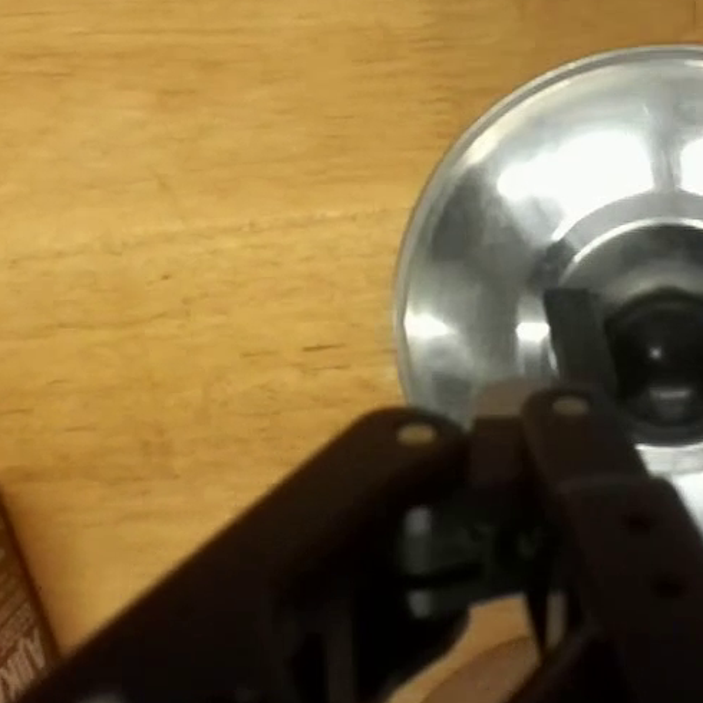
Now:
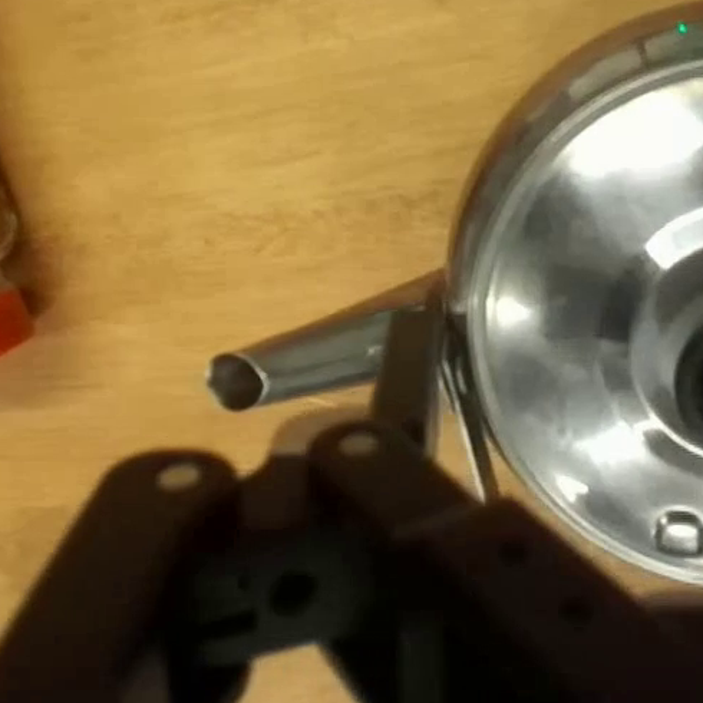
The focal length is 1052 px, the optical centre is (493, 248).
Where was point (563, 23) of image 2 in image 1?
hidden
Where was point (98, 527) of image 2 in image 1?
on the gripper
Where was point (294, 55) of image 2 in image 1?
hidden
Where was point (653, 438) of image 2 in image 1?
out of view
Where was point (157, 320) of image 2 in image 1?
out of view
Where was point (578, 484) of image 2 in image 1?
out of view
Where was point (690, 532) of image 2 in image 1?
out of view
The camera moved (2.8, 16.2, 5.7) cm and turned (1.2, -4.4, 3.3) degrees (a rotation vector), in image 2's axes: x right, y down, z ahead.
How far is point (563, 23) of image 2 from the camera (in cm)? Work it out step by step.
In image 1: hidden, so can't triangulate
Depth by eye ≈ 24.8 cm
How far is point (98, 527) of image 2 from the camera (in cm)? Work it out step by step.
In image 1: it moves with the camera, so can't triangulate
Depth by eye ≈ 10.2 cm
